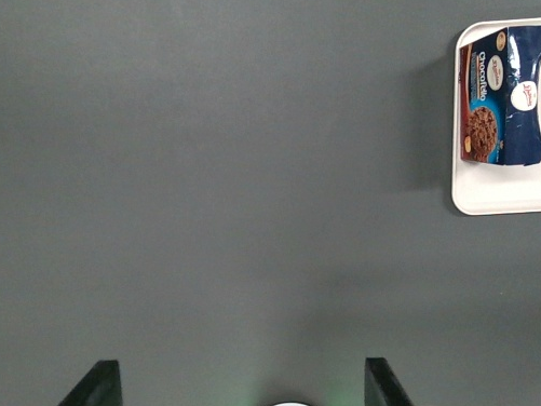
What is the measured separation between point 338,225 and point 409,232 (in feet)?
0.32

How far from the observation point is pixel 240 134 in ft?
1.79

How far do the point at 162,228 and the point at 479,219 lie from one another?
1.428 feet

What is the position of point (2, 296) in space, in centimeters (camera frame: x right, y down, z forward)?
(-38.8, 13.5, 59.6)

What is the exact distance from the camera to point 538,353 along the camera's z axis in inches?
23.84

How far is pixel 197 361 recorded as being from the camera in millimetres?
625

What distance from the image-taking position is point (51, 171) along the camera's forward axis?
558 mm

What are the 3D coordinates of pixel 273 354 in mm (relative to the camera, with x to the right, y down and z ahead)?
(5, 229, 620)

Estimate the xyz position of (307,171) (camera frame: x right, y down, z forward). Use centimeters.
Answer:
(4.9, -4.2, 55.8)

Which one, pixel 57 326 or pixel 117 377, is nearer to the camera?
pixel 117 377

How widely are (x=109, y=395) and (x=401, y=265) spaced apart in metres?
0.50

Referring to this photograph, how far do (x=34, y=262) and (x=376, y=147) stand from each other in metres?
0.50

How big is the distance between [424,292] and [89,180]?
489mm

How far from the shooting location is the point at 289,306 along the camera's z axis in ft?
1.98

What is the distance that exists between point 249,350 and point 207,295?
10.8cm

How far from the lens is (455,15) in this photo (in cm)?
51.1

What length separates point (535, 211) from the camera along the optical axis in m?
0.56

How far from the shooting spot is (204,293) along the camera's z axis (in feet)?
1.98

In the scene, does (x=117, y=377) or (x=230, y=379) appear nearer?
(x=117, y=377)

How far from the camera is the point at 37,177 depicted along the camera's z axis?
22.04 inches

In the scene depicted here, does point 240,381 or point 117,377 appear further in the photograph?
point 240,381
